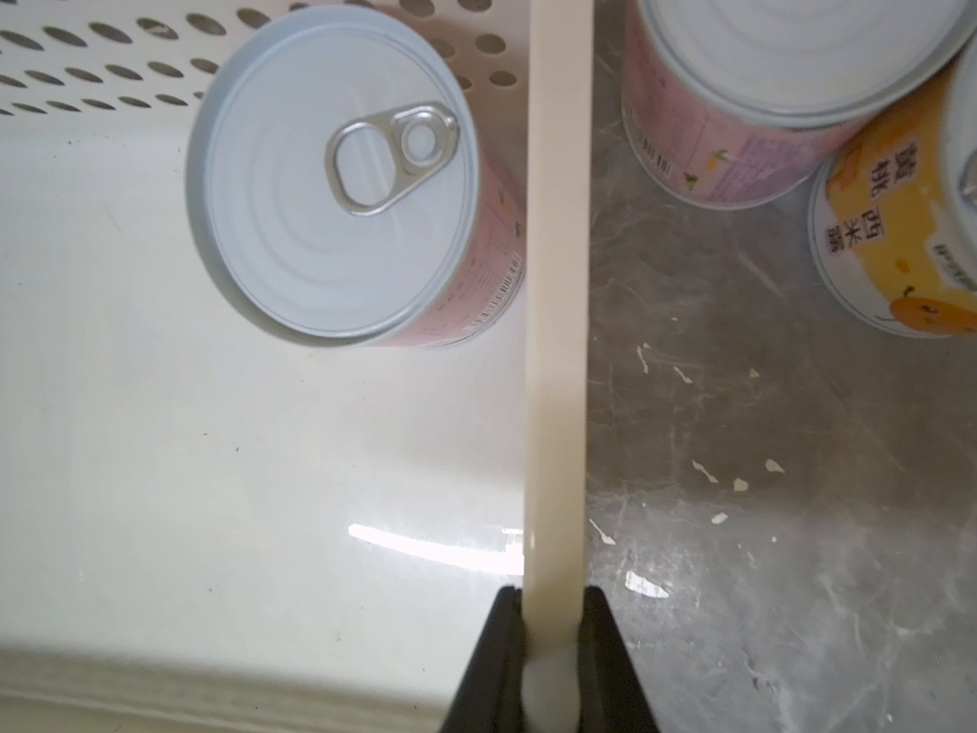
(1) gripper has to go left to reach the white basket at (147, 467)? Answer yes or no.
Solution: Yes.
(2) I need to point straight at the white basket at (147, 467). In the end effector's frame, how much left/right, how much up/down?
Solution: 0.167 metres left; 0.032 metres down.
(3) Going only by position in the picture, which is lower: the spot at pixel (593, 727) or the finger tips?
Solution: The spot at pixel (593, 727).
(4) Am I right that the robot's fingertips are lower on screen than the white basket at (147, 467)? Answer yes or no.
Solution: Yes.
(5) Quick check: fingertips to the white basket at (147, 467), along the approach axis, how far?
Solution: 0.082 metres.
